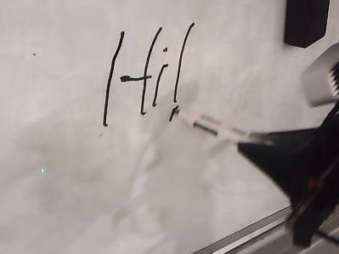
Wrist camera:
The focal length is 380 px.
<question>Estimate the distance from the camera to the white marker at pixel [217, 129]. Answer in millimetres. A rough figure will do. Answer in JSON.</question>
<answer>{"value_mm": 376}</answer>
<question>If I'm looking through this camera, how far away is the spot at pixel [299, 147] in millimetres? A rough figure will do. Answer in JSON.</question>
<answer>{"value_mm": 313}</answer>
<question>Does the spot at pixel [328, 35] or the spot at pixel [75, 122] sit farther from the camera? Answer in JSON.</question>
<answer>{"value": "spot at pixel [328, 35]"}</answer>
<question>Who's farther from the camera here, the spot at pixel [54, 69] or the spot at pixel [241, 91]? Answer in JSON.</question>
<answer>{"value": "spot at pixel [241, 91]"}</answer>
<question>So is the spot at pixel [210, 11] further from the camera than 700 millimeters, would you say? Answer in JSON.</question>
<answer>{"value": false}</answer>
<question>Estimate the distance from the camera to the spot at pixel [131, 83]. Answer in millimetres. A rough figure will do. Answer in JSON.</question>
<answer>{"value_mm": 349}</answer>
<question>Measure how far the white marker at pixel [217, 129] and the spot at pixel [75, 122] are from each other. Answer in millimetres. A rough figure will do. Answer in JSON.</question>
<answer>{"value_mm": 136}</answer>
